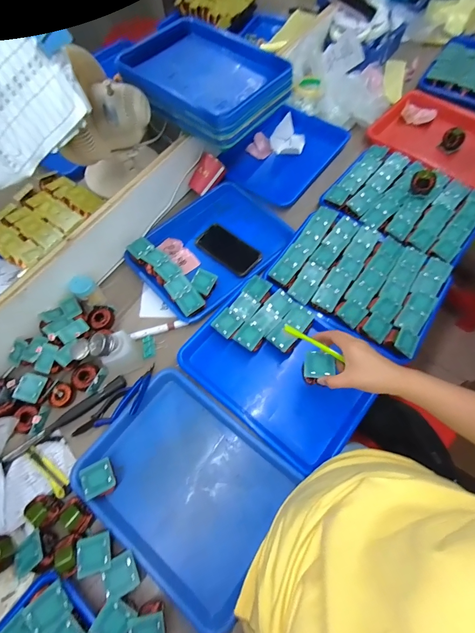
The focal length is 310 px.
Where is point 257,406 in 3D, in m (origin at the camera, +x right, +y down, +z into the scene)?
(0.037, 0.167, 0.571)

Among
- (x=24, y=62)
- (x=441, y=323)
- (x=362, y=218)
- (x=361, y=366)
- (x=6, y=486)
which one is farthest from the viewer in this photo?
(x=441, y=323)

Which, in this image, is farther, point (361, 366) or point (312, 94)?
point (312, 94)

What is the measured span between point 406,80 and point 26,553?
5.097ft

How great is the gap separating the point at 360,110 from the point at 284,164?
10.50 inches

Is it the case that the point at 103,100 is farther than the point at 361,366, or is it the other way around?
the point at 103,100

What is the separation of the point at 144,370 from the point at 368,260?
517 millimetres

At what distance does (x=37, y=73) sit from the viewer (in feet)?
0.695

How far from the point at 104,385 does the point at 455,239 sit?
78.2cm

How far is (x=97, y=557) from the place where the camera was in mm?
451

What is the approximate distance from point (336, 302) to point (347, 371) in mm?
218

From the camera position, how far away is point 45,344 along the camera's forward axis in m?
0.583

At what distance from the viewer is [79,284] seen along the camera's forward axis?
24.61 inches

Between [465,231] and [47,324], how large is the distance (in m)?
0.883

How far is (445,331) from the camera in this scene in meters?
1.422

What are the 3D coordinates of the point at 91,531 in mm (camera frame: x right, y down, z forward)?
(-235, 347, 498)

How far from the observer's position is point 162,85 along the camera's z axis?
26.22 inches

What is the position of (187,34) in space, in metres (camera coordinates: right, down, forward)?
(-0.122, -0.692, 0.759)

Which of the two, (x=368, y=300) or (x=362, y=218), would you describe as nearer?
(x=368, y=300)

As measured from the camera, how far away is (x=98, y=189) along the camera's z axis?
0.763 metres

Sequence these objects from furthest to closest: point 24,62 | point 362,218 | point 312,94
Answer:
point 312,94, point 362,218, point 24,62

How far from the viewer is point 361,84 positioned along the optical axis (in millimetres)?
841

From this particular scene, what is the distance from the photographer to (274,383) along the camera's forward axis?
1.927ft
